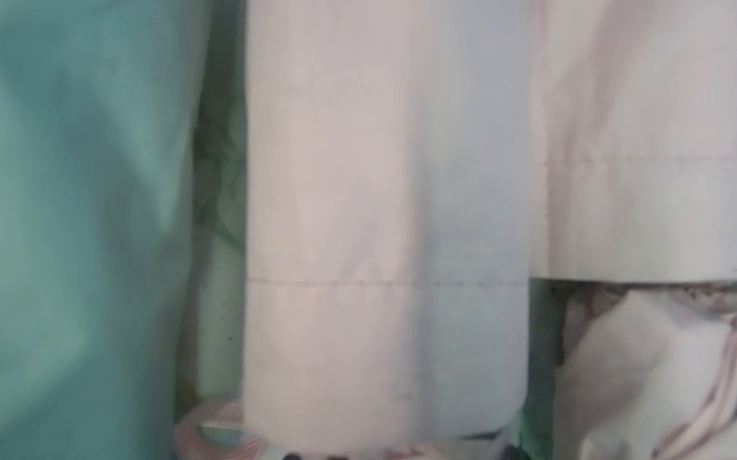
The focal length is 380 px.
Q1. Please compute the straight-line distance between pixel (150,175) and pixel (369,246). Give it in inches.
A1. 1.6 in

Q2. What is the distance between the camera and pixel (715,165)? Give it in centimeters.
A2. 7.6 cm

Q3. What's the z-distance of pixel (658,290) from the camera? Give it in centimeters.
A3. 8.4 cm

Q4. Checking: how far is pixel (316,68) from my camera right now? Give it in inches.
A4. 2.7 in

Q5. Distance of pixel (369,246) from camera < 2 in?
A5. no

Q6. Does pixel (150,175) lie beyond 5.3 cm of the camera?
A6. yes

